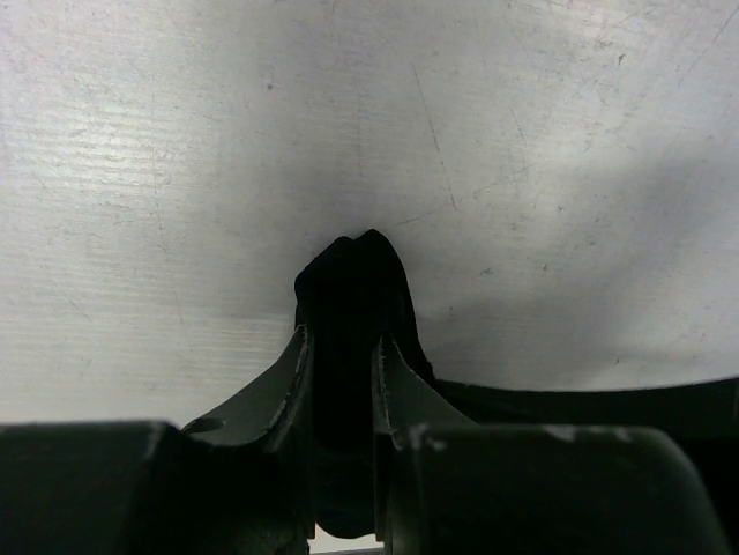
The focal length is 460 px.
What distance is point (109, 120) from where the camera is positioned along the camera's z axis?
12.0 cm

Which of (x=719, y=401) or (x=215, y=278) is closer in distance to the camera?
(x=719, y=401)

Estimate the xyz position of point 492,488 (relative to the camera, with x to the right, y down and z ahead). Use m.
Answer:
(0.008, 0.014, 0.030)

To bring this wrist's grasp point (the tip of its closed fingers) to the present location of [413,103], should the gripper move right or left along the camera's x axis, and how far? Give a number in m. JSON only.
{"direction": "right", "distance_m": 0.019}

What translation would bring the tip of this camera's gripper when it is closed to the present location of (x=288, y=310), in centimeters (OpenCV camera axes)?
(-2.4, -0.7, 1.5)

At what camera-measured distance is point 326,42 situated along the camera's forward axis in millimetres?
120

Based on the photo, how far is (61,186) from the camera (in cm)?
12.7

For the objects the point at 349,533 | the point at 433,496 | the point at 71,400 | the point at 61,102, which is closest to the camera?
the point at 433,496

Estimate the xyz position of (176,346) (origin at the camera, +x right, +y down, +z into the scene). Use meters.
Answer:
(-0.069, 0.023, 0.163)

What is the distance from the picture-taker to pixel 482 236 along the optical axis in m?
0.163

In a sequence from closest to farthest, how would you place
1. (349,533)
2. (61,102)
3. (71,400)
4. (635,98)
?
(61,102) < (635,98) < (71,400) < (349,533)

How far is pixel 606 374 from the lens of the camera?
0.720 ft

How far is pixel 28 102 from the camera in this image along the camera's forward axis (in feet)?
0.376

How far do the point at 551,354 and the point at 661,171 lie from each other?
8.7cm

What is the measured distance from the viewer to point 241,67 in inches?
4.72

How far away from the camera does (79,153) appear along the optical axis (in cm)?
12.3

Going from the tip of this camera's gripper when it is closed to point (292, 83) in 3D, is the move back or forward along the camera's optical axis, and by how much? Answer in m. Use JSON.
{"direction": "back", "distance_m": 0.025}

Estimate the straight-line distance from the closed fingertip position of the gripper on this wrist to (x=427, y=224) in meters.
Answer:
0.046

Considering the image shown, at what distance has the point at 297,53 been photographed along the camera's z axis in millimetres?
121

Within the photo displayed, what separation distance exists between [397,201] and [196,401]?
111 mm

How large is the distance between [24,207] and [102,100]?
0.131 ft

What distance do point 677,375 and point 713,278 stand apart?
0.060 metres

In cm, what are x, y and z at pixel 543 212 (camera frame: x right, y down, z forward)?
(6.3, -2.5, 16.3)

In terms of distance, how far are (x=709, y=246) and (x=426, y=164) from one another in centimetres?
13.3

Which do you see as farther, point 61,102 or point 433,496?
point 61,102

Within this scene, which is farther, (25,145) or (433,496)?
(25,145)

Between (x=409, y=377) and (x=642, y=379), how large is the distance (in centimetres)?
18.6
